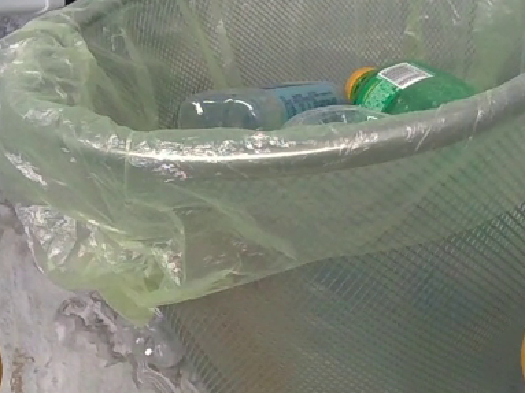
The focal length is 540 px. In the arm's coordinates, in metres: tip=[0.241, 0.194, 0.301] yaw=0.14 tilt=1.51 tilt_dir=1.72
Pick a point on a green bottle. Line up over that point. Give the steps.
Green bottle: at (405, 88)
Going straight down, the gripper lands: below the picture
Gap right in the picture ≈ 0.065 m
Gap up in the picture ≈ 0.177 m
Picture right, in the arm's axes = (cos(yaw), sin(yaw)) = (cos(0.14), sin(0.14)) = (0.990, 0.140)
Picture up, in the arm's axes = (-sin(yaw), cos(yaw)) = (-0.140, 0.990)
Move = gap right × picture right + gap up × picture up = 0.065 × (0.990, 0.140) + 0.177 × (-0.140, 0.990) = (0.040, 0.184) m
Target = tip + move = (0.241, 0.194) + (0.040, 0.184) = (0.281, 0.378) m
Distance to move = √(0.040² + 0.184²) = 0.188 m
Lined up already (within 0.02 m)? 0.188 ≥ 0.02, so no
